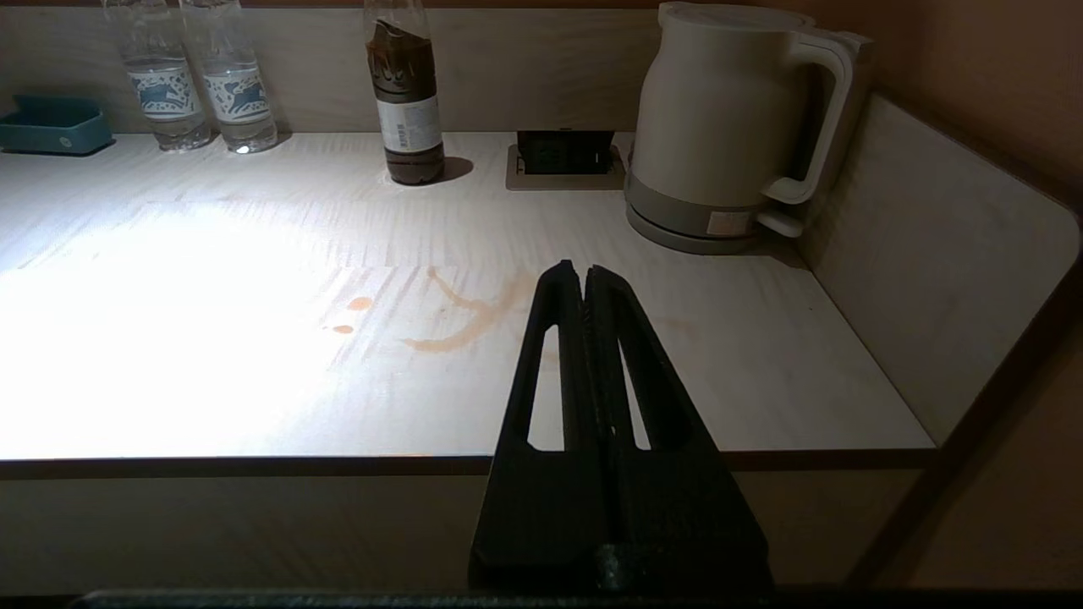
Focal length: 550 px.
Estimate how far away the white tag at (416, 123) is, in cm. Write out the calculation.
Actual size ≈ 5.9 cm
Endpoints: (381, 127), (438, 122)
Size in the image = √((438 - 381)² + (127 - 122)²) = 57 px
Depth = focal length · actual size / size in the image = 550 · 5.9 / 57 = 56.9 cm
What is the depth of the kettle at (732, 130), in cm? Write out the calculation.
Actual size ≈ 16.8 cm
Endpoints: (639, 114), (843, 150)
Size in the image = √((843 - 639)² + (150 - 114)²) = 207 px
Depth = focal length · actual size / size in the image = 550 · 16.8 / 207 = 44.6 cm
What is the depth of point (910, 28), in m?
0.38
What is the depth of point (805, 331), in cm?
42.1
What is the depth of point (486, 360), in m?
0.39
